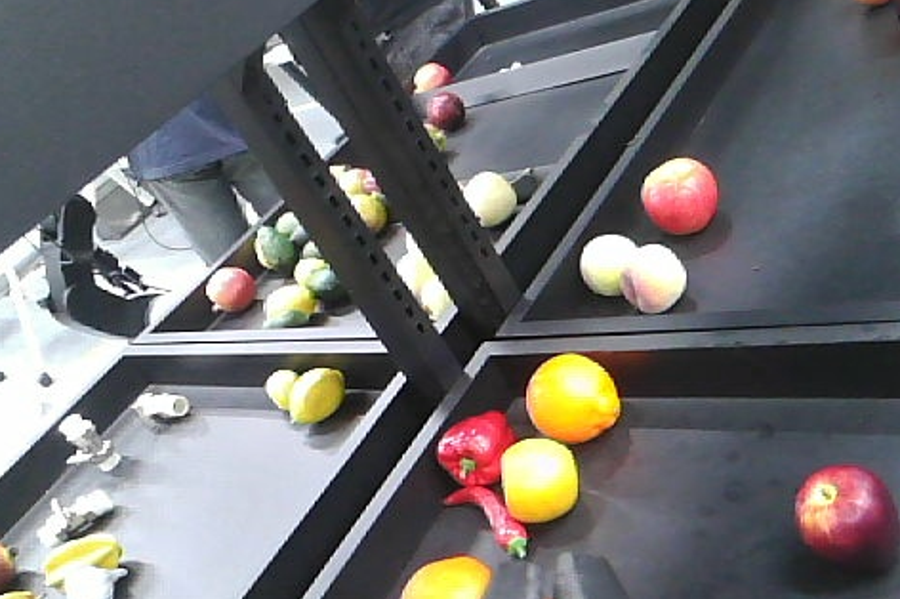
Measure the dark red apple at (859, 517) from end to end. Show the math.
True span ≈ 7.5 cm
Opposite edges: (796, 517), (899, 517)
Span in pixels = 899 - 796 = 103 px
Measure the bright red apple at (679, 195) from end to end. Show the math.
True span ≈ 9.8 cm
Opposite edges: (679, 157), (679, 233)
Span in pixels = 233 - 157 = 76 px
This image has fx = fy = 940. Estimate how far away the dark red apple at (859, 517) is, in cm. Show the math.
Distance = focal length × true span / span in pixels = 940 × 7.5 / 103 = 68.4 cm
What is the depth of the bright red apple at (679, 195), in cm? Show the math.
Distance = focal length × true span / span in pixels = 940 × 9.8 / 76 = 121.2 cm
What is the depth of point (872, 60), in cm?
137.0
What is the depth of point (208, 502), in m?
1.273
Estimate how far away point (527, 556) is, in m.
0.929
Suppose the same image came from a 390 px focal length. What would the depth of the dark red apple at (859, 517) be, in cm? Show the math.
Distance = focal length × true span / span in pixels = 390 × 7.5 / 103 = 28.4 cm
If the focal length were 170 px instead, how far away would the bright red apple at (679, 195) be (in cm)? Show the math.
Distance = focal length × true span / span in pixels = 170 × 9.8 / 76 = 21.9 cm
